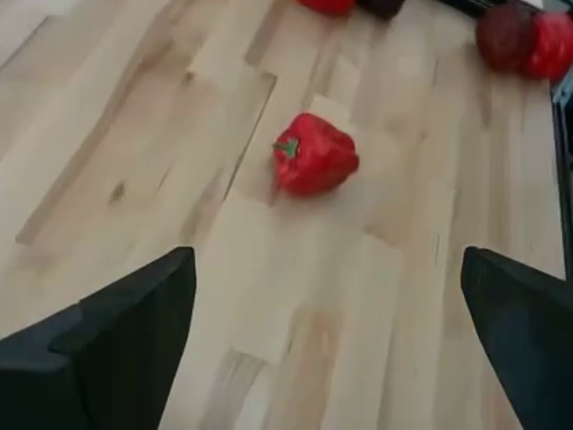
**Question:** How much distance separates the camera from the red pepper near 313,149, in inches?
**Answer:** 15.2 in

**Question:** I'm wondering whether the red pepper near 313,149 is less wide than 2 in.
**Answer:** No

